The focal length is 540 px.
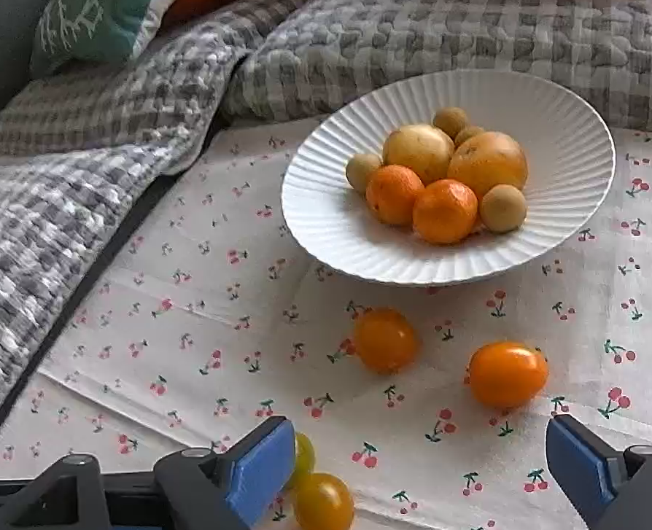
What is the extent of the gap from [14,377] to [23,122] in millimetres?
478

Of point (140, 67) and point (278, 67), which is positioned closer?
point (278, 67)

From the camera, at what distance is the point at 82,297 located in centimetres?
42.7

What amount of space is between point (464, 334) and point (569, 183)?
4.42 inches

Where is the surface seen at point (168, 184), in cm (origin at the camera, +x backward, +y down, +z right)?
(-49.8, -7.6, -15.1)

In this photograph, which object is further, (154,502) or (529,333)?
(529,333)

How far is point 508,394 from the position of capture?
0.778ft

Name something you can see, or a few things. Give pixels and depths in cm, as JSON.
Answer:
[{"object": "orange fruit", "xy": [507, 371], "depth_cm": 23.8}, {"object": "white ribbed plate", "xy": [554, 125], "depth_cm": 33.2}]

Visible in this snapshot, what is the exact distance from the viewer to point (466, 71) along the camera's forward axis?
38.8 centimetres

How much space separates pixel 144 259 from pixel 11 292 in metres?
0.120

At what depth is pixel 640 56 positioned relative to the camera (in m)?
0.331

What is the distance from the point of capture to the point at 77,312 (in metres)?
0.418

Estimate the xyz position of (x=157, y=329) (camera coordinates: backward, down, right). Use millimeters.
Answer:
(-372, 44, -121)

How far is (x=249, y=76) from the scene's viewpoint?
0.496 m

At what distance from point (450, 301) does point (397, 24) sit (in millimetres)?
263

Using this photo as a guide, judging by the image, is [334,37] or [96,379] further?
[334,37]

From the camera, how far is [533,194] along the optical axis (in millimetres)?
314

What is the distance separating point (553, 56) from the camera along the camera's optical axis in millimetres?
365
